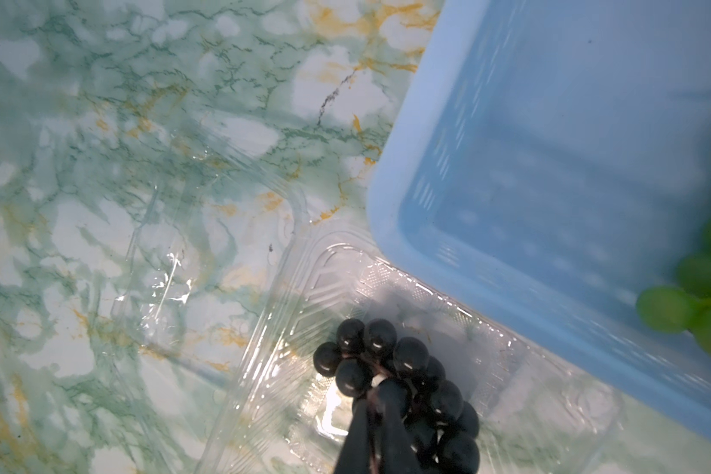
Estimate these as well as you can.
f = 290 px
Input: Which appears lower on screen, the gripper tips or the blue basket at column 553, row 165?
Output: The gripper tips
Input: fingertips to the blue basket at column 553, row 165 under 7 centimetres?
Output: Nope
